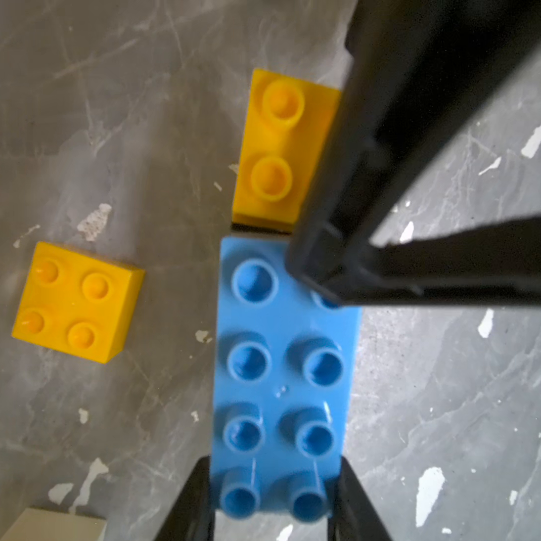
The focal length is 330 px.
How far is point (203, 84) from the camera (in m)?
0.130
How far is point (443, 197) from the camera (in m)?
0.144
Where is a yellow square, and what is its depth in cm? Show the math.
Pixel: (79, 295)
Edge pixels: (64, 352), (90, 257)
Size in pixels = sqrt((90 - 64)^2 + (352 - 257)^2) = 98 px
Physical size: about 3.1 cm
Depth = focal length * physical size / size in pixels = 330 * 3.1 / 98 = 10.4 cm
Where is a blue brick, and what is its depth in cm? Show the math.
Pixel: (287, 338)
Edge pixels: (214, 376), (350, 383)
Size in pixels = sqrt((350 - 214)^2 + (383 - 376)^2) = 136 px
Physical size: about 3.1 cm
Depth = focal length * physical size / size in pixels = 330 * 3.1 / 136 = 7.5 cm
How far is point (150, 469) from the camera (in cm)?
13.6
